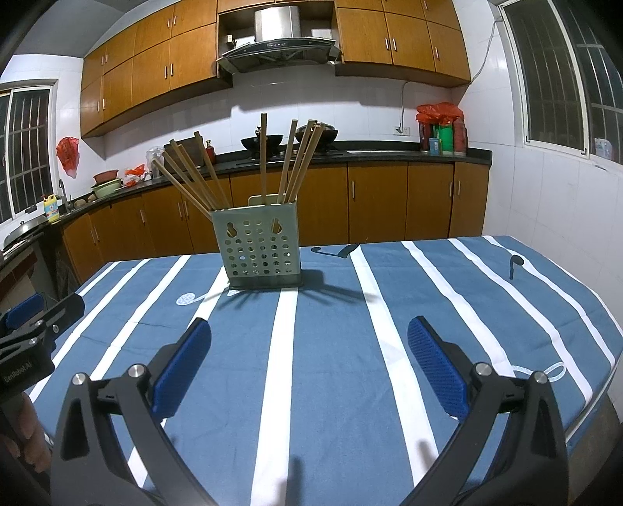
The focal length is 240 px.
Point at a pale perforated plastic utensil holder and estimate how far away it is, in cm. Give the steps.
Pixel: (258, 257)
Endpoints: (252, 196), (260, 288)
Apparent size = √((260 - 252)² + (288 - 196)²) = 92 px
Physical size ≈ 15.8 cm
Depth = focal length × physical size / apparent size = 240 × 15.8 / 92 = 41.2 cm
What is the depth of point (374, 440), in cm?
16.0
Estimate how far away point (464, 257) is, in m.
0.452
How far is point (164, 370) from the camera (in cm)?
6.8
